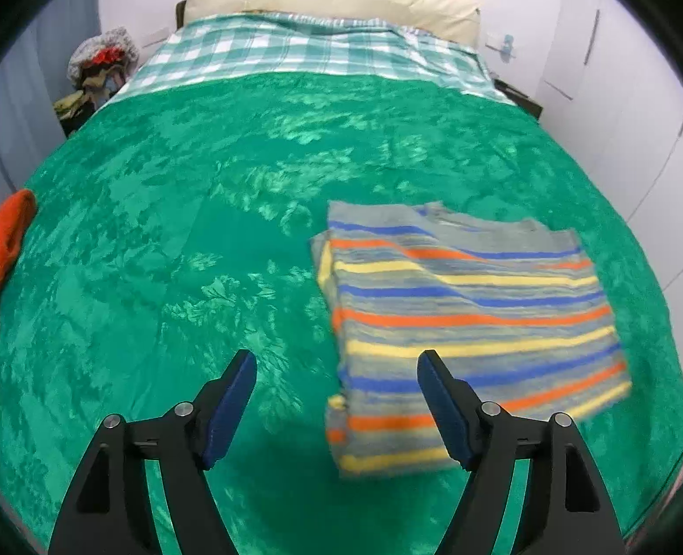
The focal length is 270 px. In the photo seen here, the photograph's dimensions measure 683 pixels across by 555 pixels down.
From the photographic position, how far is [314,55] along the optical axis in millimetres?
800

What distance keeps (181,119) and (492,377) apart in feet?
2.331

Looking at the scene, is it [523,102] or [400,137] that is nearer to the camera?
[400,137]

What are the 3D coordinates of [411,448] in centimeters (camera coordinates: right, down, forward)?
(5.1, 12.1, 16.0)

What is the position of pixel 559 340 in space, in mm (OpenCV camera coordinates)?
(232, 64, 213)

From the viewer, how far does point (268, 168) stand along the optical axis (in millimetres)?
339

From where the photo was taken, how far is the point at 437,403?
9.4cm

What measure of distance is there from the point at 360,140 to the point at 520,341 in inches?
14.38

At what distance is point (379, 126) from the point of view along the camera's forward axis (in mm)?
437

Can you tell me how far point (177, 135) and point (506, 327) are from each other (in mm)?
606

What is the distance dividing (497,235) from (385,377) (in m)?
0.221

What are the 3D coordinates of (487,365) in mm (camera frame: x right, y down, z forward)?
(121, 71, 191)

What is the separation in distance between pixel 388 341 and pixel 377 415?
0.190 feet

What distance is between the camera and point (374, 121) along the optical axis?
448 millimetres

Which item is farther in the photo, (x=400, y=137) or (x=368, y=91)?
(x=368, y=91)

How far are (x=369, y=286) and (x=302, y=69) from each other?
0.880m

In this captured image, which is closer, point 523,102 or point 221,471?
point 221,471

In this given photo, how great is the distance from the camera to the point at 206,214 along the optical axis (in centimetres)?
28.3

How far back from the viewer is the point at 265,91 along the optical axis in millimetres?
556

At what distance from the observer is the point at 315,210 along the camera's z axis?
0.295m

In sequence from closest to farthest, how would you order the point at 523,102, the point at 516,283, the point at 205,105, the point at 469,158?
the point at 516,283 < the point at 469,158 < the point at 205,105 < the point at 523,102

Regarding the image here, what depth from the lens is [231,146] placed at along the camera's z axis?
37.5 centimetres

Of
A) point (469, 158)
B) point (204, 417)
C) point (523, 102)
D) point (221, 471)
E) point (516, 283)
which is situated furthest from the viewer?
point (523, 102)
